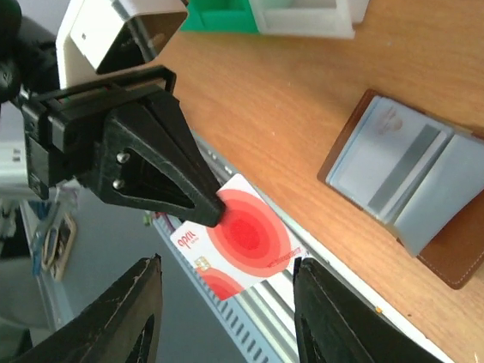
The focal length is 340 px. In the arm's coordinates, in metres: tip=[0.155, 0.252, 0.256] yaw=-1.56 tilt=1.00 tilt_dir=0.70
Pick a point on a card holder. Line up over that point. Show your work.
Card holder: at (470, 236)
Spot straight below the gripper: (440, 254)
Gap right in the image ≈ 0.020 m
Gap up in the image ≈ 0.013 m
Image right, in the arm's axes = (cos(yaw), sin(yaw)) = (cos(-1.56), sin(-1.56)) = (0.011, -1.000)
Image up, in the arm's axes = (-sin(yaw), cos(yaw)) = (1.000, 0.011)
Move = gap right · image right + gap up · image up = 0.020 · (0.011, -1.000) + 0.013 · (1.000, 0.011) = (0.013, -0.020) m
Target = tip + move = (0.155, 0.252) + (0.013, -0.020) = (0.168, 0.232) m
Length of the move = √(0.013² + (-0.020)²) = 0.024 m
Lined up before moving (within 0.02 m)? 0.024 ≥ 0.02, so no
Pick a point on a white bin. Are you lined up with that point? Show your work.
White bin: at (294, 0)
Spot straight below the gripper: (440, 254)
Gap right in the image ≈ -0.116 m
Gap up in the image ≈ 0.292 m
Image right, in the arm's axes = (cos(yaw), sin(yaw)) = (cos(-1.56), sin(-1.56)) = (0.011, -1.000)
Image up, in the arm's axes = (-sin(yaw), cos(yaw)) = (1.000, 0.011)
Move = gap right · image right + gap up · image up = -0.116 · (0.011, -1.000) + 0.292 · (1.000, 0.011) = (0.291, 0.119) m
Target = tip + move = (0.155, 0.252) + (0.291, 0.119) = (0.446, 0.371) m
Length of the move = √(0.291² + 0.119²) = 0.314 m
Lined up (within 0.02 m)? 0.314 ≥ 0.02, so no
